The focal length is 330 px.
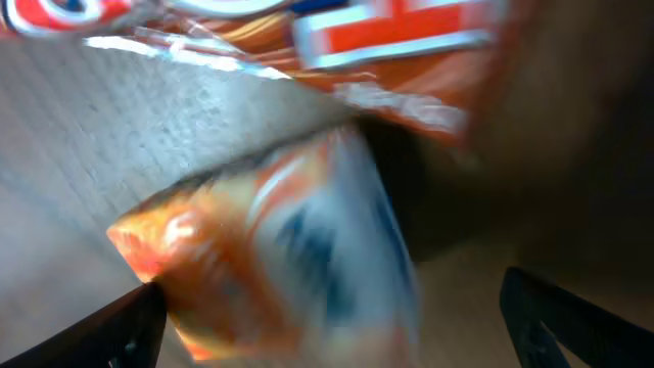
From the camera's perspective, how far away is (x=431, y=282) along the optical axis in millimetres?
108

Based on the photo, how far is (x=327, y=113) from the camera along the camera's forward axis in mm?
91

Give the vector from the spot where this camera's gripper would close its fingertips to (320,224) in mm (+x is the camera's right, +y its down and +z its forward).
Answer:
(-1, -25, -13)

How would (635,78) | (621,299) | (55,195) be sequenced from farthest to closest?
(55,195) > (621,299) > (635,78)

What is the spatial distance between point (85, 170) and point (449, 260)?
0.413 ft

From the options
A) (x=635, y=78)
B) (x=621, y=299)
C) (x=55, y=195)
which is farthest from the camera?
(x=55, y=195)

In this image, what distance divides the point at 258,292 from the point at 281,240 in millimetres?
17

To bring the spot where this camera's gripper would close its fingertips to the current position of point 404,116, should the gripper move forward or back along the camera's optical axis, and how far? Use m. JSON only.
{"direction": "back", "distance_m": 0.023}

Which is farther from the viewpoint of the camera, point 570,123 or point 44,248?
point 44,248

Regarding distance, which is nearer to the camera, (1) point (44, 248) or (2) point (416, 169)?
(2) point (416, 169)

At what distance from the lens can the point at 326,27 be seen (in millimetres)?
62

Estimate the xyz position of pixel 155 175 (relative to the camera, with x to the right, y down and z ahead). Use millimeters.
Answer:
(-56, -2, 110)

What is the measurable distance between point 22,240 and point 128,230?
0.079 m

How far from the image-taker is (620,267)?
9.4 cm

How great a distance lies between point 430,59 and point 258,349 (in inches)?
3.43

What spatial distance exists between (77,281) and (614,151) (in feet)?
0.633

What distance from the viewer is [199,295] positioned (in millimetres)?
92

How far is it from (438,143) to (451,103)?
22mm

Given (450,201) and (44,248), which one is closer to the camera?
(450,201)

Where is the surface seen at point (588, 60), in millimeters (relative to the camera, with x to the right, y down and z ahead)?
(61, -28, 76)

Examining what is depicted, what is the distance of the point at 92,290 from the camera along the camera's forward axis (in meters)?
0.140

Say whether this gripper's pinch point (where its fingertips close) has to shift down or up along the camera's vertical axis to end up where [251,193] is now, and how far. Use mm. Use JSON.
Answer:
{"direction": "up", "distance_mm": 32}

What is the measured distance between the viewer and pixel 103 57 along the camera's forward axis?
0.315 feet

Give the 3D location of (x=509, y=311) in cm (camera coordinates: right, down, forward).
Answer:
(5.1, 3.6, 9.1)

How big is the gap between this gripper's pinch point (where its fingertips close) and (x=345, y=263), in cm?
1.9

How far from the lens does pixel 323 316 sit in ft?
0.286

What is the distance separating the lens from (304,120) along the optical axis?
0.306 ft
